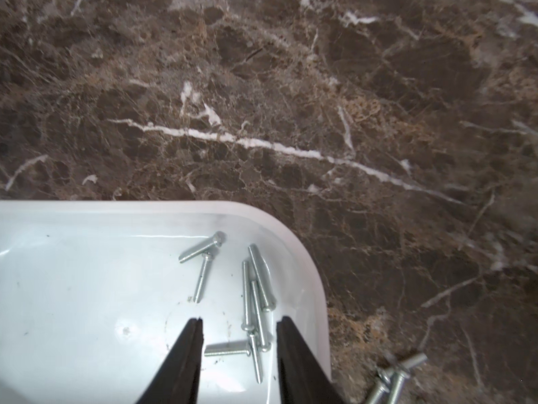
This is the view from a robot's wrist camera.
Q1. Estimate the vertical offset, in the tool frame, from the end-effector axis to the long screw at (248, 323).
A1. Down by 5.4 cm.

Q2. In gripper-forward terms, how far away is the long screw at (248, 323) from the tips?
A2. 4.5 cm.

